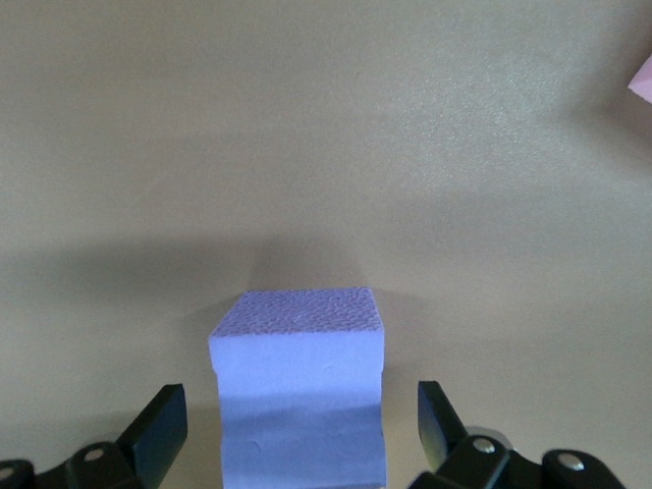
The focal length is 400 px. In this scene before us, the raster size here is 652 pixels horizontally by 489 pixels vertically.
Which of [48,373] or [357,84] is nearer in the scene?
[357,84]

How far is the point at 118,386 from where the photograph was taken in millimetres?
200

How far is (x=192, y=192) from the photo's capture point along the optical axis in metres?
0.186

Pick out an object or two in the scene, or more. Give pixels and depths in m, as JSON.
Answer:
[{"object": "straddled cube", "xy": [299, 387], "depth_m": 0.132}]

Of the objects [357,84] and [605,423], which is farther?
[605,423]

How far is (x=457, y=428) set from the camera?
4.56 inches

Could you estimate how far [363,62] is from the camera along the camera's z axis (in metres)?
0.177

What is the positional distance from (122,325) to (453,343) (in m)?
0.165

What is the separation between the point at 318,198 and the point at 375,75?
2.39 inches

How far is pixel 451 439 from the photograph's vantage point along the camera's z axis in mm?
113

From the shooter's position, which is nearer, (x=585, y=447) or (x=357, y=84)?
(x=357, y=84)

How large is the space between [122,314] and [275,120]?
0.396 feet

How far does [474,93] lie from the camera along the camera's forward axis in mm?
178

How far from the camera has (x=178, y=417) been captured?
0.141 metres

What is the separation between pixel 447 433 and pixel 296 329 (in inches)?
2.20

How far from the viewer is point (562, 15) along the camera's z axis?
17.3cm

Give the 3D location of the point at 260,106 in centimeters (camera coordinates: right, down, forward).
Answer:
(-3.1, -6.4, 18.0)

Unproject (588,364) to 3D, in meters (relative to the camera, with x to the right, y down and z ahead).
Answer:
(0.129, 0.059, 0.194)
